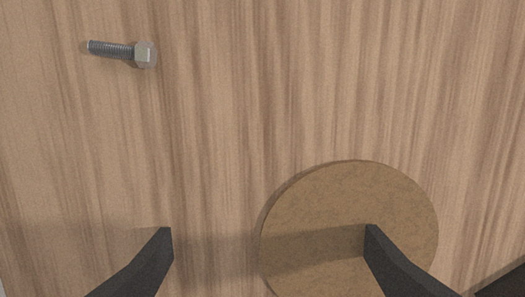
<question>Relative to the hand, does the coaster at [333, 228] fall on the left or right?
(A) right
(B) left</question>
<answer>A</answer>
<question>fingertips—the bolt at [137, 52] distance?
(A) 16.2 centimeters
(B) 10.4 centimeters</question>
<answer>B</answer>
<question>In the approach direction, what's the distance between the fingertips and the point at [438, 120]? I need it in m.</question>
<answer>0.006 meters</answer>
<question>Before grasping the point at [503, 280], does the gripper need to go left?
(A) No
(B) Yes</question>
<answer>A</answer>
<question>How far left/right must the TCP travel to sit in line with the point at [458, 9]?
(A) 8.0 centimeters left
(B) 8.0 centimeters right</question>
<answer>B</answer>
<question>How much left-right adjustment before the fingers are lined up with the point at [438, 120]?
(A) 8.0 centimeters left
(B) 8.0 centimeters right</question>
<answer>B</answer>
